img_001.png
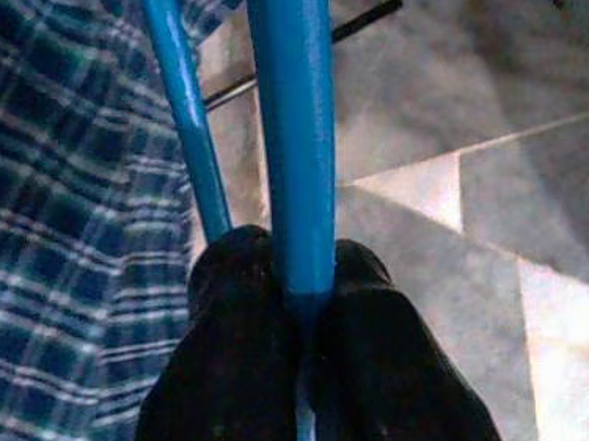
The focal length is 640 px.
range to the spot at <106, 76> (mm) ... 202
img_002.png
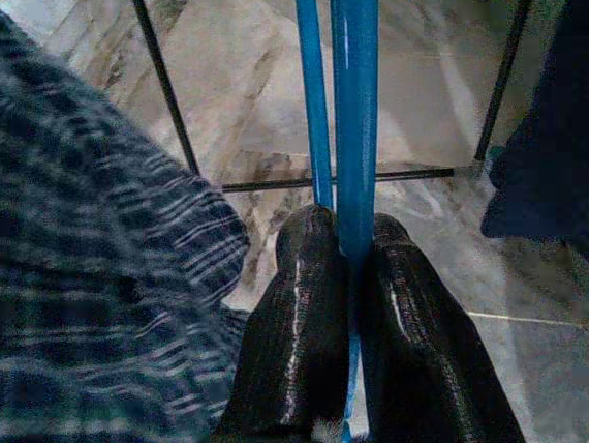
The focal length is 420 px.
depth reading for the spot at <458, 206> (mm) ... 826
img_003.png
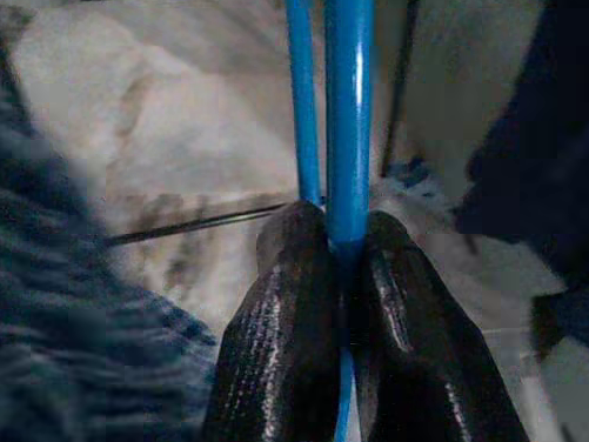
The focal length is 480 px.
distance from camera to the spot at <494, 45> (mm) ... 629
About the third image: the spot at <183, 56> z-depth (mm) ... 992
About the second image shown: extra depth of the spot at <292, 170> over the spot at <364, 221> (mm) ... 804
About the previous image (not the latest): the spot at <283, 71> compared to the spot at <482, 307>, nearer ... spot at <482, 307>
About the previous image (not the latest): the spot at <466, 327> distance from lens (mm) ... 63
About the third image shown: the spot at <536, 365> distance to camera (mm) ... 829
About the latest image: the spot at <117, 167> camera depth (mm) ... 875
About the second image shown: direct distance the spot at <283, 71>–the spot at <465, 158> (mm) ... 450
